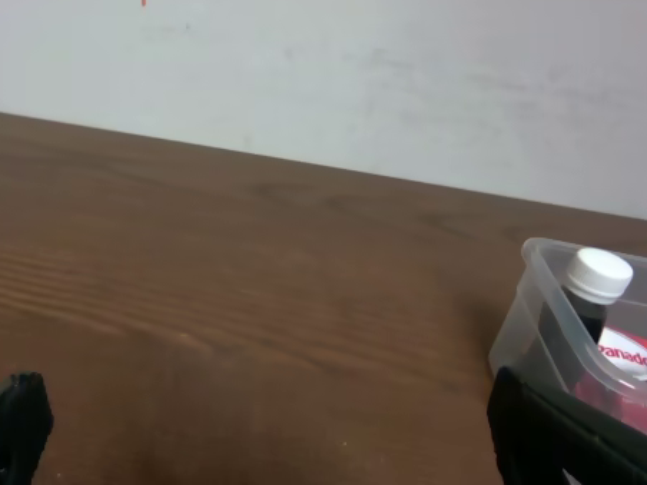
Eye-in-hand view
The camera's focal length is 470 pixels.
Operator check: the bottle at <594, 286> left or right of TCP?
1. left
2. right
2
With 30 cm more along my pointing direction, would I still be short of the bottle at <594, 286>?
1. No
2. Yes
1
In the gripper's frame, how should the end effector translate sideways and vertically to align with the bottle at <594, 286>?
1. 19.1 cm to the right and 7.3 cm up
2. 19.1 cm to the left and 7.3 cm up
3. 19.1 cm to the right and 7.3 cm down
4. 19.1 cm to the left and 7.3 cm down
3
